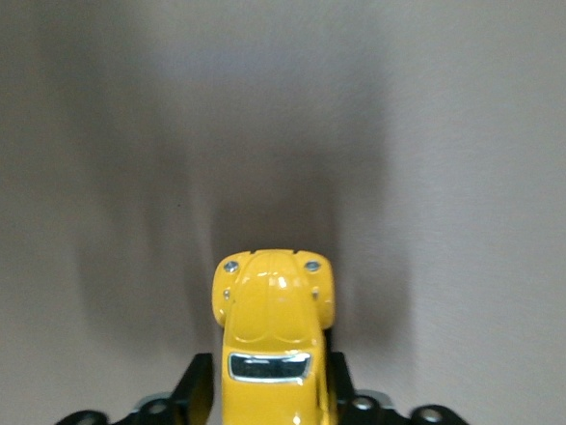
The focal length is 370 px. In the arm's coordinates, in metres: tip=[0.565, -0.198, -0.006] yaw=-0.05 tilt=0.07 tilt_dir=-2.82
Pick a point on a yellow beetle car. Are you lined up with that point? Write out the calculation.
Yellow beetle car: at (273, 339)
Where the gripper would land: (270, 369)
Offset right in the picture ≈ 0.006 m
Offset up in the picture ≈ 0.025 m
Picture right, in the arm's axes = (cos(yaw), sin(yaw)) = (cos(-0.05), sin(-0.05)) = (0.999, -0.050)
Picture up, in the arm's axes = (-sin(yaw), cos(yaw)) = (0.050, 0.999)
Move = offset right × picture right + offset up × picture up = 0.006 × (0.999, -0.050) + 0.025 × (0.050, 0.999) = (0.007, 0.025) m
Target = tip + move = (0.565, -0.198) + (0.007, 0.025) = (0.572, -0.173) m
Length of the move = √(0.007² + 0.025²) = 0.026 m
Lined up (within 0.02 m)? 0.026 ≥ 0.02, so no
